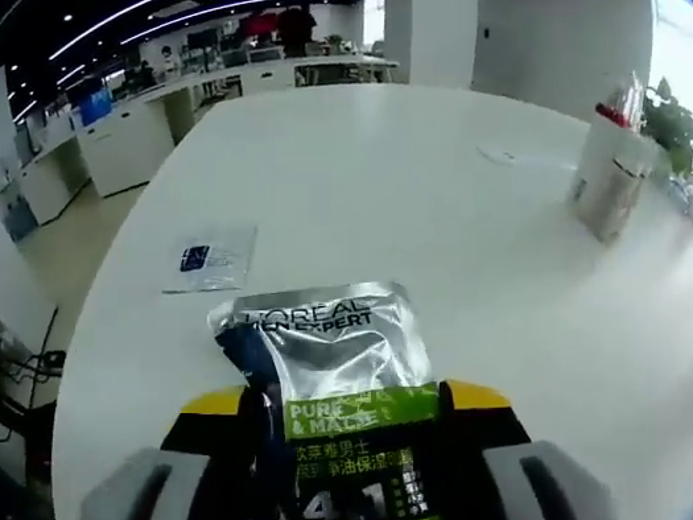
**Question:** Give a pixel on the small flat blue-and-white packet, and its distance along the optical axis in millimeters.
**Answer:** (210, 261), 193 mm

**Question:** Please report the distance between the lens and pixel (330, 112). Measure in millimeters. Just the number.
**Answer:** 473

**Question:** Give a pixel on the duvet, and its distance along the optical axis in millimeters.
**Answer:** Duvet not found.

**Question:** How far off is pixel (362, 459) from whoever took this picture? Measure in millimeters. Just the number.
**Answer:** 89

